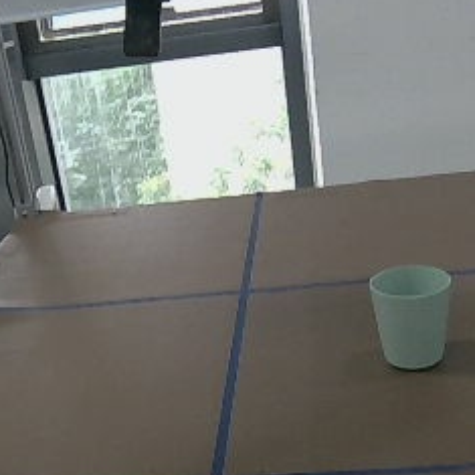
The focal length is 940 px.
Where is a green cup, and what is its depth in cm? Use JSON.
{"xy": [411, 294], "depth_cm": 94.3}
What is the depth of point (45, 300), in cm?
121.1
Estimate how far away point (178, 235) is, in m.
1.375
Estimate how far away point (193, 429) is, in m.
0.872
